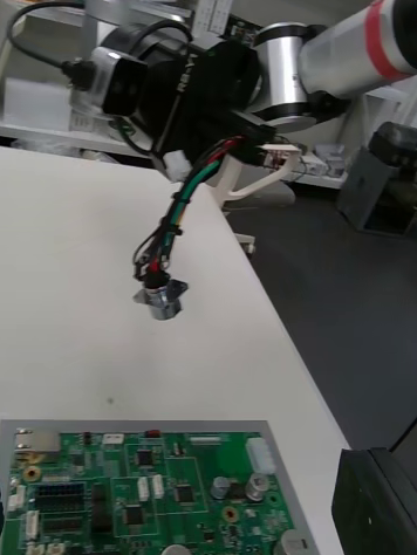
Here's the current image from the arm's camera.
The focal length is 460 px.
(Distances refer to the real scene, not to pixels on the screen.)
* **distance point (339, 131) to point (53, 430):** 4023 mm
* **point (332, 351) z distance from camera:** 2194 mm
* **measured depth of point (326, 514):** 495 mm
